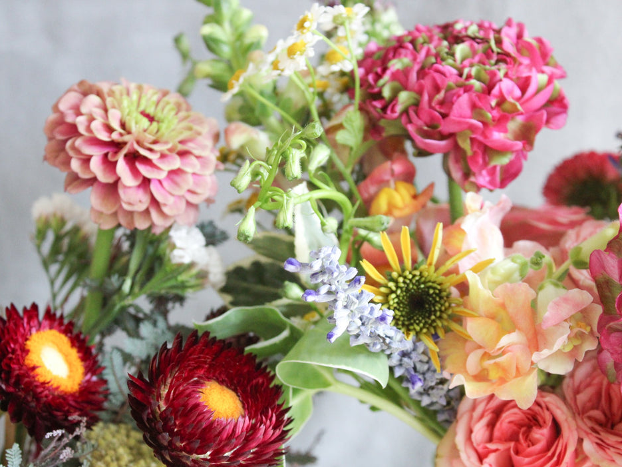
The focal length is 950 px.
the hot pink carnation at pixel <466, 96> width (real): 7 cm
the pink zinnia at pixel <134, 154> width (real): 6 cm
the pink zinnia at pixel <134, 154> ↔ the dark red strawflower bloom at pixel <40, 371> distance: 8 cm
